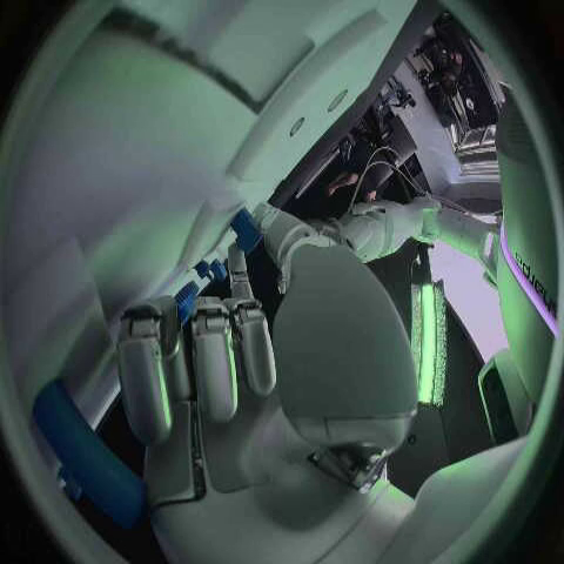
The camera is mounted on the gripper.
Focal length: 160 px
Prompt: How far away from the viewer does the spot at pixel column 225, row 175 sit in millimeters? Digits only.
Response: 77

Prompt: Find the difference in distance from the camera, the spot at pixel column 402, row 299 versus the spot at pixel column 215, row 202. Report lengths in millimeters. Digits only.
Response: 1574

Prompt: Find the depth of the spot at pixel column 196, row 214. Report lengths in millimeters. Digits only.
Response: 82

Prompt: Quick one: depth of the spot at pixel column 156, row 274 in millimeters? Digits only.
Response: 79

